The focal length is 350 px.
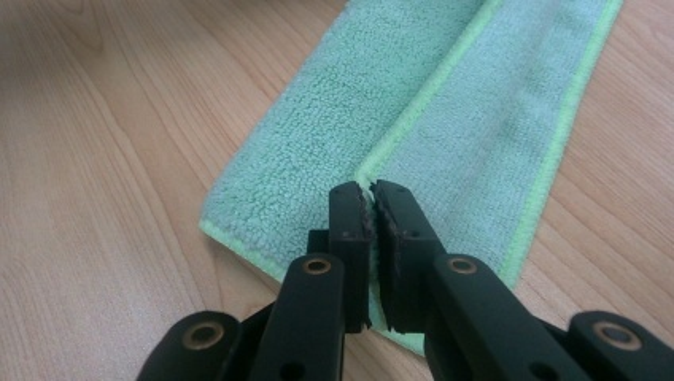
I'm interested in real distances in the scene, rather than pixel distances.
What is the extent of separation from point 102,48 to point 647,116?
27.9 cm

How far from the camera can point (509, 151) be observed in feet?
0.472

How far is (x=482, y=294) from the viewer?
0.062m

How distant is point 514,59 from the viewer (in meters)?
0.168

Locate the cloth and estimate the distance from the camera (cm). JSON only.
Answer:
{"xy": [444, 119], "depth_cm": 15.1}

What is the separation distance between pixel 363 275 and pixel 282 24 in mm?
165

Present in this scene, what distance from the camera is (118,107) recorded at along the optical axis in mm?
176

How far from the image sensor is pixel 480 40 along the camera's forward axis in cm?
17.1

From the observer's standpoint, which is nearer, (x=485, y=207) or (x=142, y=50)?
(x=485, y=207)

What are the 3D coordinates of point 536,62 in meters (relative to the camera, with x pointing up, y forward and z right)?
(0.063, 0.169, 0.099)

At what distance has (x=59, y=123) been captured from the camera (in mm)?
174

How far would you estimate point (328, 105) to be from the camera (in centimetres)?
16.3

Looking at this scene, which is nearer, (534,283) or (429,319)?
(429,319)

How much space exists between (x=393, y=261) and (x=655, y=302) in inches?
4.41

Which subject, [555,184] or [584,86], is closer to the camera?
[555,184]

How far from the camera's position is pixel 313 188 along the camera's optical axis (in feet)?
0.467

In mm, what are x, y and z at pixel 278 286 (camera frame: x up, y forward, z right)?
(-33, 117, -20)

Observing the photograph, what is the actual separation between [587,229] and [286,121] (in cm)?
13.2
